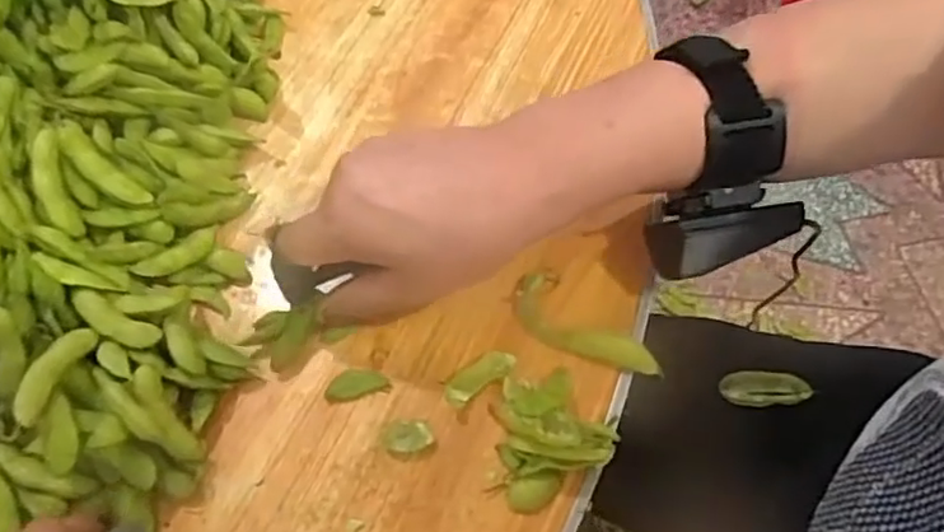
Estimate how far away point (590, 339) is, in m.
0.35
